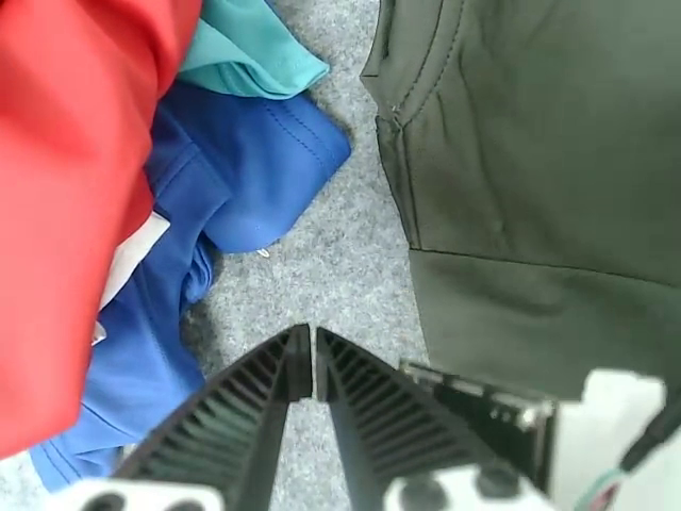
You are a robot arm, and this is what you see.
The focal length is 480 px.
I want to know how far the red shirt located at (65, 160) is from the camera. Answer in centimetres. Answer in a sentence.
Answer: The estimated depth of the red shirt located at (65, 160) from the camera is 9.9 centimetres.
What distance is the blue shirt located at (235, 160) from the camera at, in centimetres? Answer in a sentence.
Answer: The z-distance from the camera to the blue shirt located at (235, 160) is 19.2 centimetres.
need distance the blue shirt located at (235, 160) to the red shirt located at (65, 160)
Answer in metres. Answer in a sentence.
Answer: Measured point to point, the blue shirt located at (235, 160) and the red shirt located at (65, 160) are 0.095 metres apart.
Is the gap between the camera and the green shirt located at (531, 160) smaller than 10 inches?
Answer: Yes
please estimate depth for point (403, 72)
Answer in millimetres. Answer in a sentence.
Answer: Seen from the camera, point (403, 72) lies at a depth of 206 millimetres.
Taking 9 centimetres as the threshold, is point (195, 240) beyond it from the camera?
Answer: Yes
